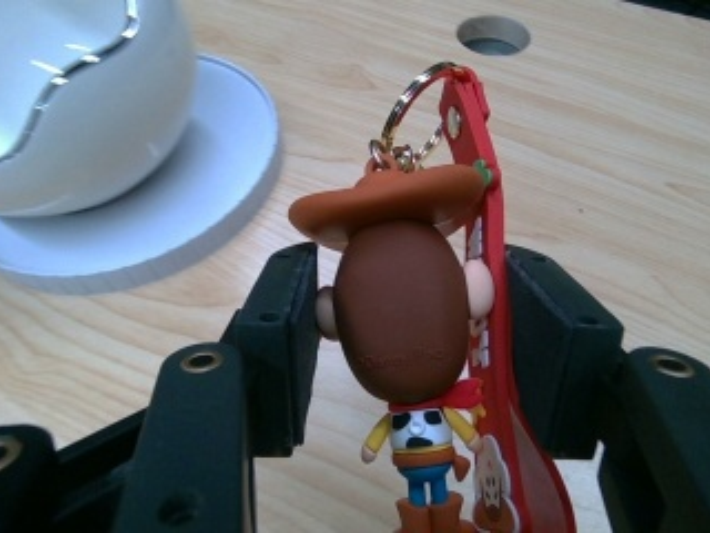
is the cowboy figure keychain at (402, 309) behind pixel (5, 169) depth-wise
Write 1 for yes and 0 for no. 0
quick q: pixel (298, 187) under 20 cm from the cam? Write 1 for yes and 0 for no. 0
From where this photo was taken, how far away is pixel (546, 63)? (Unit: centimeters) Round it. Approximately 31 cm.
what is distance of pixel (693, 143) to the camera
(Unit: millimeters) Approximately 261 mm.
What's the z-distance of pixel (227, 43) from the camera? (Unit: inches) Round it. Approximately 13 in.
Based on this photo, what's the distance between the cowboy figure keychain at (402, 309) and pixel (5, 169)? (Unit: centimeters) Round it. Approximately 17 cm.
